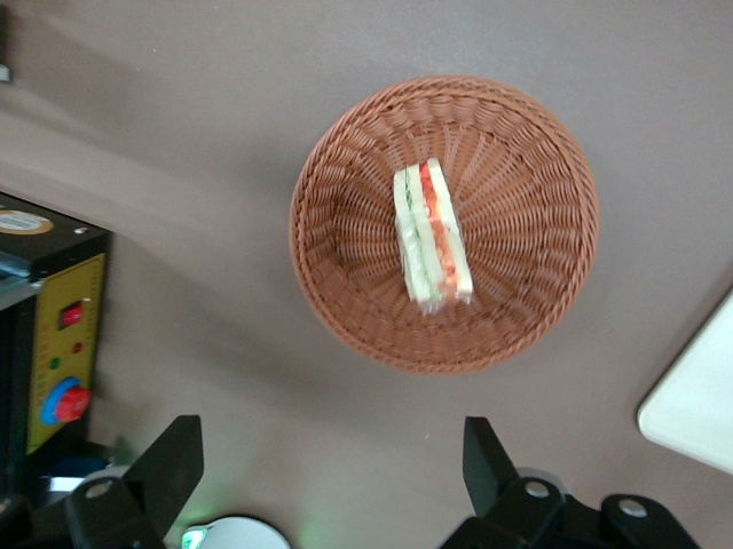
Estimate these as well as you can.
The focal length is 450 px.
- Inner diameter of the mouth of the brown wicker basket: 27.3 cm
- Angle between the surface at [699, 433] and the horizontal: 1 degree
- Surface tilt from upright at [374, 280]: 84 degrees
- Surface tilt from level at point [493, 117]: 58 degrees
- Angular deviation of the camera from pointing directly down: 20 degrees
